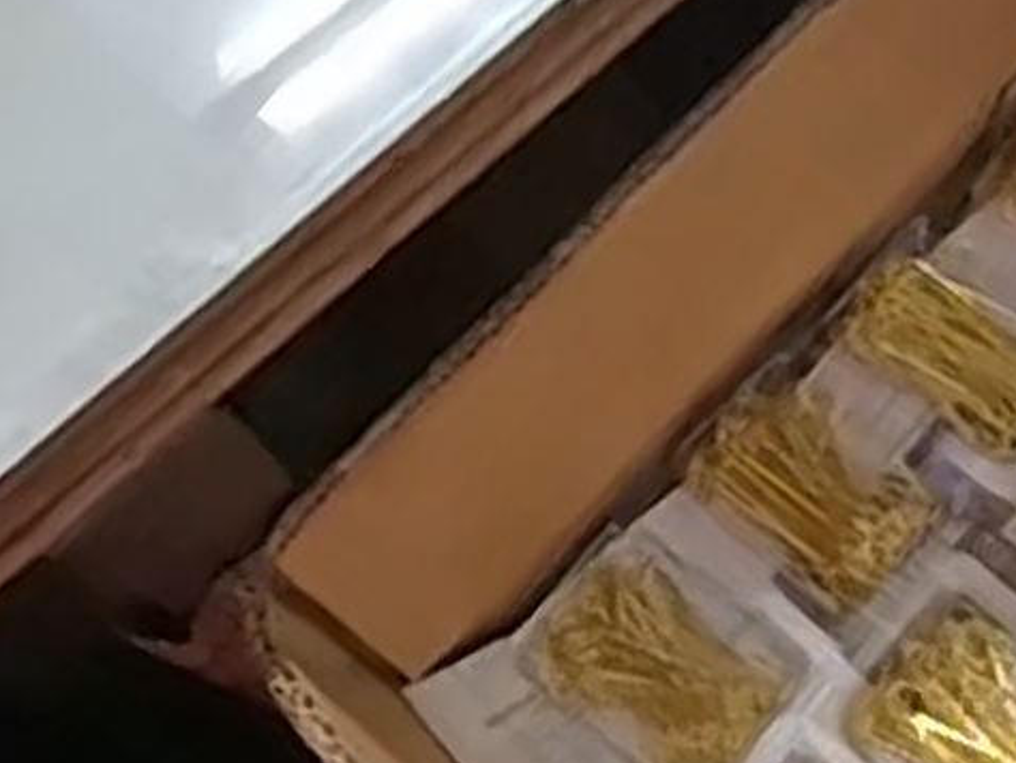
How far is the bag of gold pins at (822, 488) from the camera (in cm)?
53.8
